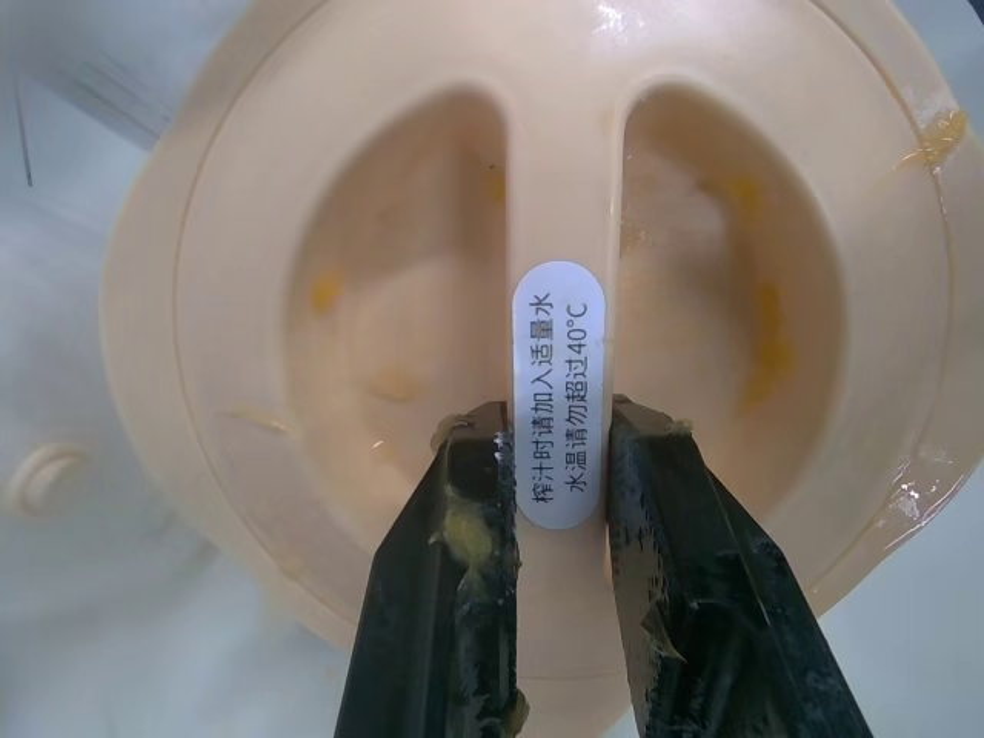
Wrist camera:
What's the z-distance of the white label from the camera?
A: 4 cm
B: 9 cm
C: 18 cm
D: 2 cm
B
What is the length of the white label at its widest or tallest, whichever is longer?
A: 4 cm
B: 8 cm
A
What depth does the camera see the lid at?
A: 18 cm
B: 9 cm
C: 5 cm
B
